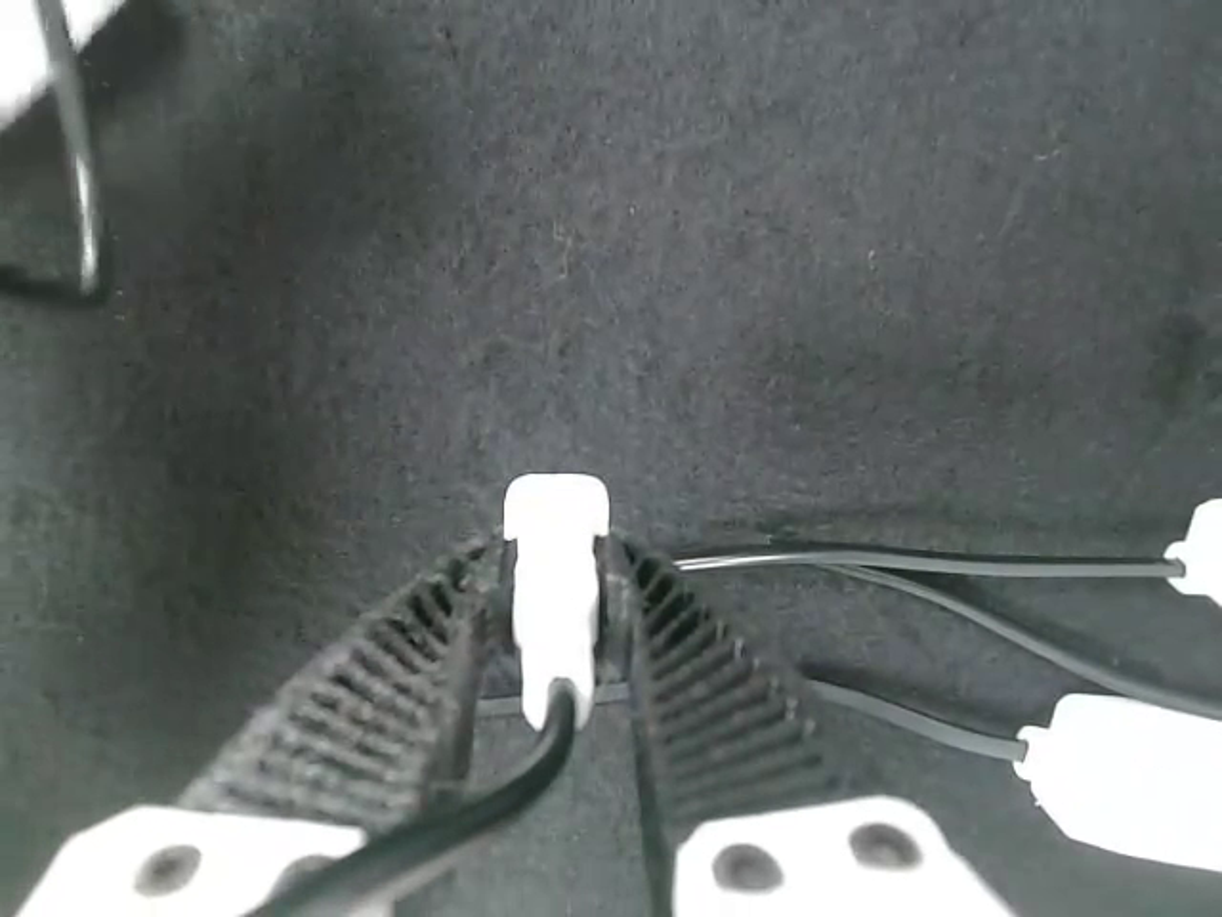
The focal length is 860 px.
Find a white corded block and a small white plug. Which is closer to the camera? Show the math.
White corded block: pixel (558, 514), depth: about 12.9 cm
Small white plug: pixel (1198, 553), depth: about 18.8 cm
Comparison: 12.9 < 18.8
Closer: white corded block
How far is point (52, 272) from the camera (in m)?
0.198
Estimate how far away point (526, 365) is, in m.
0.194
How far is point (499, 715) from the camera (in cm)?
20.6
